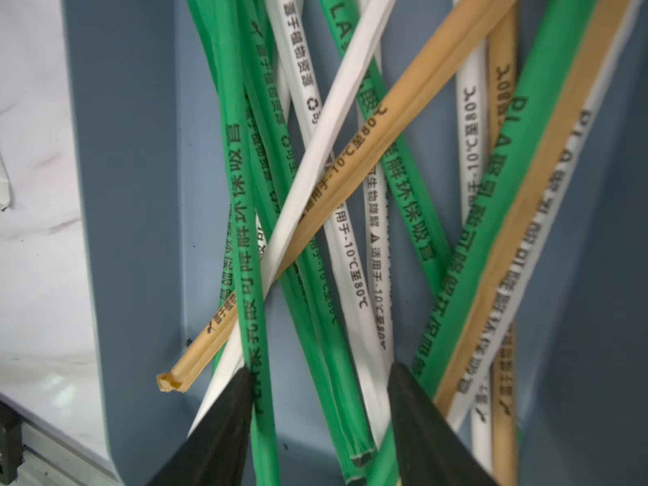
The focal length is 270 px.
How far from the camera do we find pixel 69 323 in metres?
0.18

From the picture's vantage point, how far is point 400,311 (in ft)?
0.38

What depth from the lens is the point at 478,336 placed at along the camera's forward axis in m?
0.09

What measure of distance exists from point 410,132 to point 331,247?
4.9 centimetres

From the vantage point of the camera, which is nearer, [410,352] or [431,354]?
[431,354]

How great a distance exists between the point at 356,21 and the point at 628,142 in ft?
0.30

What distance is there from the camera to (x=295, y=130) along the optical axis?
109 mm

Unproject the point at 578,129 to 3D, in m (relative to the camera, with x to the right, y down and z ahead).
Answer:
(0.069, -0.029, 0.074)

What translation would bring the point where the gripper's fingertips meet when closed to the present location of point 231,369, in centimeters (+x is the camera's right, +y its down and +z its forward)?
(-3.4, -0.4, 0.7)

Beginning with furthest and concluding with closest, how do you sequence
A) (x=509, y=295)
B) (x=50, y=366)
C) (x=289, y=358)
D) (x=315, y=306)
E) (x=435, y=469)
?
(x=50, y=366)
(x=289, y=358)
(x=315, y=306)
(x=509, y=295)
(x=435, y=469)

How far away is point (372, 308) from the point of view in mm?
108

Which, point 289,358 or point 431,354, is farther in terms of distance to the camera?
point 289,358

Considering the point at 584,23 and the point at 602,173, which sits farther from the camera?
the point at 602,173

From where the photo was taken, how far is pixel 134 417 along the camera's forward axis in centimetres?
13.0

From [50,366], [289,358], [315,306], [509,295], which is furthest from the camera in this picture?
[50,366]

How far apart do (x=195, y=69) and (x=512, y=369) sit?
16.8 centimetres

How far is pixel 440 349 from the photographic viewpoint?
9.2 centimetres

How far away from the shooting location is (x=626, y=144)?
8.6 cm

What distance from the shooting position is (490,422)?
4.02 inches

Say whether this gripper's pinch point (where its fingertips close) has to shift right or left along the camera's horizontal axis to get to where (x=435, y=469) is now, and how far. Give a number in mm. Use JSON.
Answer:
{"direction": "right", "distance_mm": 27}

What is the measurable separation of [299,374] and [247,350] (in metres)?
0.06

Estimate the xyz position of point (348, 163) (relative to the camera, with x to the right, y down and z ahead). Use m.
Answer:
(0.008, -0.024, 0.087)

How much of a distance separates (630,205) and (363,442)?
0.13 metres

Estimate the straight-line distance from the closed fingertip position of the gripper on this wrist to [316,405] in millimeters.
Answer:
49

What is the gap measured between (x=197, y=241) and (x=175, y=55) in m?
0.08

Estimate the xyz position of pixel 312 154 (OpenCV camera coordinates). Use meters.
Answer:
(-0.004, -0.027, 0.087)

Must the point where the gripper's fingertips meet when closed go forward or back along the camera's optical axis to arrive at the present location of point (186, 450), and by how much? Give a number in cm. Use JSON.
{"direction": "back", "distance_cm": 3.2}
